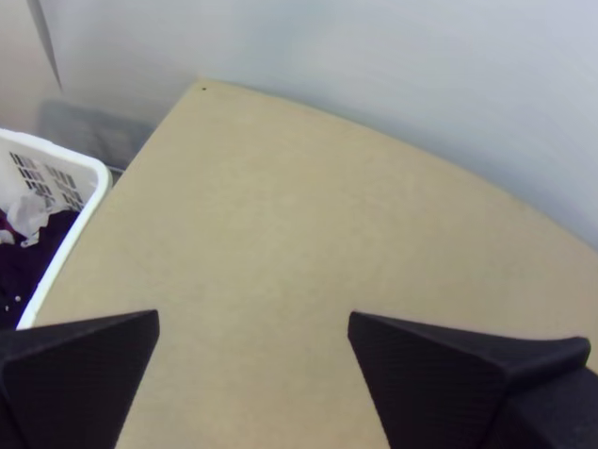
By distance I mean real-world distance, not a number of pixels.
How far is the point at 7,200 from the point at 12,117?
0.508m

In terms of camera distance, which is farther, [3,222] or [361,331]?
[3,222]

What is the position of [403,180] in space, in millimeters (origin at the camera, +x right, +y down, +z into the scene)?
(153, -63, 452)

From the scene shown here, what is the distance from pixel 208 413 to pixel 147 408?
6.2 centimetres

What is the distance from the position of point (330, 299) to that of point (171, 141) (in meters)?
0.300

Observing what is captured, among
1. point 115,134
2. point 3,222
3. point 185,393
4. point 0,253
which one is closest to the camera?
point 185,393

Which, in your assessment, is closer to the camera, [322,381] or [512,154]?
[322,381]

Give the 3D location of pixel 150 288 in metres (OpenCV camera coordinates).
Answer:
(-0.159, 0.069, 0.319)

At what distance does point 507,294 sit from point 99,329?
488 millimetres

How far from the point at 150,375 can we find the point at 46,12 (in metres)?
0.694

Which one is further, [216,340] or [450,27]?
[450,27]

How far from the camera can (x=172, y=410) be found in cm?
26.3

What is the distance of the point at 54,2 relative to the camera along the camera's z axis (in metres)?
0.375

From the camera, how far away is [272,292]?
1.121 feet

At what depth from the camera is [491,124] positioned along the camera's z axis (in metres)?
0.435

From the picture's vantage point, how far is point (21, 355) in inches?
1.44

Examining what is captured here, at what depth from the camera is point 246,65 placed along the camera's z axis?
1.531 feet

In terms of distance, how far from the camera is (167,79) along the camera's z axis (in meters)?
0.515

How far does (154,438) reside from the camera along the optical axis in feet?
0.802

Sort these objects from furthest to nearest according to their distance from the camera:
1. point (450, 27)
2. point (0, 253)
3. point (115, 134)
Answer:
point (115, 134) → point (0, 253) → point (450, 27)

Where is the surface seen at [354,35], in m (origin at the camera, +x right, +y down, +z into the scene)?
(0.084, -0.257, 0.388)

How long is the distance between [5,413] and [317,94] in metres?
0.524

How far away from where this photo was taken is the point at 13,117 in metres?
0.723
